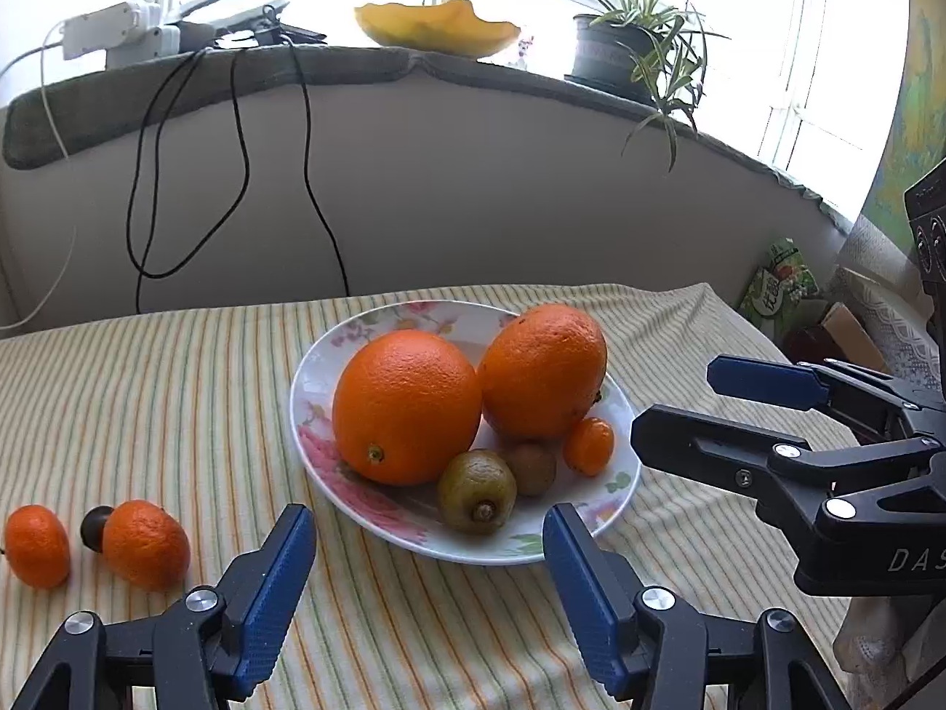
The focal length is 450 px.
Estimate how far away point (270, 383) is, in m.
0.251
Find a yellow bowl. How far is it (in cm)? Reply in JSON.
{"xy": [439, 25], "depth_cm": 31.6}
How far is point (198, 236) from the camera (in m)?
0.374
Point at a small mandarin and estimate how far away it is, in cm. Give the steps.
Position in the image: (590, 447)
Opposite edges: (577, 472), (602, 419)
Size in pixels = √((602 - 577)² + (472 - 419)²) = 59 px
Physical size ≈ 2.7 cm
Distance from the camera = focal length × physical size / size in pixels = 450 × 2.7 / 59 = 20.6 cm
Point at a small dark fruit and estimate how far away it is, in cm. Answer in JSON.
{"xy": [95, 527], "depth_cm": 14.7}
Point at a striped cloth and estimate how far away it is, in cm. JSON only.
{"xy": [403, 676], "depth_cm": 14.2}
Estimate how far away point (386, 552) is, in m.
0.186
